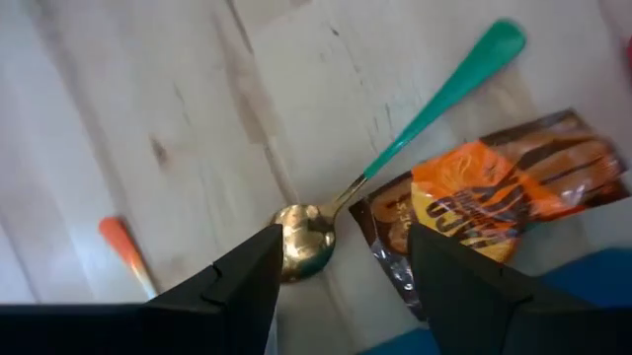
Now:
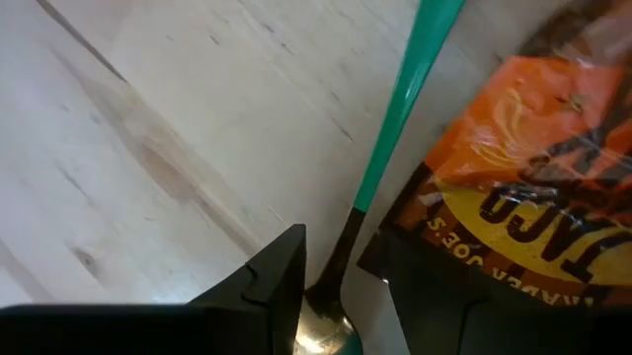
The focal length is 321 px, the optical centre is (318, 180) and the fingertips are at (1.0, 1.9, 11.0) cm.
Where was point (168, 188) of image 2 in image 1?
[247, 130]
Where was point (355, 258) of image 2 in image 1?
[349, 204]
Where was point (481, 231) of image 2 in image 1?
[423, 217]
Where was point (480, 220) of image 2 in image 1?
[424, 212]
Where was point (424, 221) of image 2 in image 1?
[395, 202]
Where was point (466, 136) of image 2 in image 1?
[436, 168]
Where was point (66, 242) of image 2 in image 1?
[150, 134]
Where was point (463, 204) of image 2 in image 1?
[420, 201]
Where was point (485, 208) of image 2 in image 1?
[430, 207]
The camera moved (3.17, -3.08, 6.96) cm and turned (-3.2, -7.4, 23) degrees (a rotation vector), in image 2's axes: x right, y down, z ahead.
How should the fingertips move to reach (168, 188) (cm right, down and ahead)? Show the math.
Same point in image 1: (247, 130)
Lens distortion: small
Corrected for the turn = (247, 130) rotated by (3.2, 7.4, -23) degrees = (271, 137)
Disparity in x = 271 - 168 = 103 px
Pixels from centre = 271 - 318 = -47 px
Depth = (focal length * move right - pixels from centre * move ahead) / disparity = (321 * 3.17 - (-47) * 6.96) / 103 = (1017.57 - (-327.12)) / 103 = 1344.69 / 103 = 13.1 cm
Right of the camera = (x - centre x) * depth / focal length = (168 - 318) * 13.1 / 321 = -6.1 cm
Down from the camera = (y - centre y) * depth / focal length = (188 - 180) * 13.1 / 321 = 0.3 cm
From the fingertips = (right, down, depth) - fingertips = (-6.1, 0.3, 13.1) - (1.0, 1.9, 11.0) = (-7.1, -1.6, 2.1) cm
Between the fingers? no
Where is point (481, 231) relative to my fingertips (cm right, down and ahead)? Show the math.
Same point in image 1: (423, 217)
Lens distortion: small
Corrected for the turn = (423, 217) rotated by (3.2, 7.4, -23) degrees = (473, 146)
Disparity in y = 146 - 231 = -85 px
Pixels from centre = 146 - 180 = -34 px
Depth = (focal length * move down - pixels from centre * move ahead) / disparity = (321 * (-3.08) - (-34) * 6.96) / (-85) = (-988.68 - (-236.64)) / (-85) = -752.04 / (-85) = 8.8 cm
Right of the camera = (x - centre x) * depth / focal length = (481 - 318) * 8.8 / 321 = 4.5 cm
Down from the camera = (y - centre y) * depth / focal length = (231 - 180) * 8.8 / 321 = 1.4 cm
From the fingertips = (right, down, depth) - fingertips = (4.5, 1.4, 8.8) - (1.0, 1.9, 11.0) = (3.5, -0.5, -2.2) cm
Between the fingers? maybe
